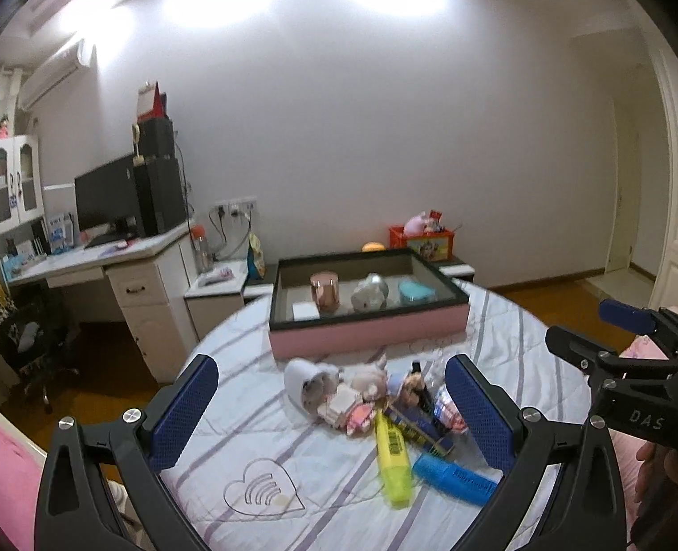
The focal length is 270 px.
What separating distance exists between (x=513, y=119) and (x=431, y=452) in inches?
79.83

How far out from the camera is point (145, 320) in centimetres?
100.8

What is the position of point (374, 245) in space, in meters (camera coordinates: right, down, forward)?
(0.172, -0.148, 1.335)

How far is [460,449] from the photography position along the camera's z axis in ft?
0.659

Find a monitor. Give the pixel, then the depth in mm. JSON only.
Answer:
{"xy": [112, 197], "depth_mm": 1092}

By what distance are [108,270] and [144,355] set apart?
18.35 inches

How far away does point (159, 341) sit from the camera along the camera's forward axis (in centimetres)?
106.1

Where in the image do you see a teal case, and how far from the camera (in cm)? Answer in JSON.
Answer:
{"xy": [415, 291], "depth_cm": 42.6}

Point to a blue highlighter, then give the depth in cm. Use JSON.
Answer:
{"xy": [454, 479], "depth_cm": 16.3}

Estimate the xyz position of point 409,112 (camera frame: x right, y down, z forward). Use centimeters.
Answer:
(40.2, -91.2, 131.1)

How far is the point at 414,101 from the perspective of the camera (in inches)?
50.72

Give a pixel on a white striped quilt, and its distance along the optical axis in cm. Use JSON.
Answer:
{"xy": [265, 451], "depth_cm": 21.3}

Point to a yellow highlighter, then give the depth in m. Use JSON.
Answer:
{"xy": [393, 455], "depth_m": 0.195}

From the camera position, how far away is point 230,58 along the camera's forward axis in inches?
41.62

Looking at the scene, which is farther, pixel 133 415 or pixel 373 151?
pixel 373 151

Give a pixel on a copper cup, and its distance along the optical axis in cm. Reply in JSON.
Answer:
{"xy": [323, 291], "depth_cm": 43.2}

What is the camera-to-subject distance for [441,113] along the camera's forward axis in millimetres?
1328

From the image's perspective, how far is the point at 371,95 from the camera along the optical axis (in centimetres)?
125.2

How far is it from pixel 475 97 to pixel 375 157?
0.821 m

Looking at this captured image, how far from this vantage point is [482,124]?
1.370 meters

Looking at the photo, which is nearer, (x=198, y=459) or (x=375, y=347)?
(x=198, y=459)

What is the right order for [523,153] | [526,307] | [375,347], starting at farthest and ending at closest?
[526,307] → [523,153] → [375,347]

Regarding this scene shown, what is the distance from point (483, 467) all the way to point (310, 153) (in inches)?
57.05
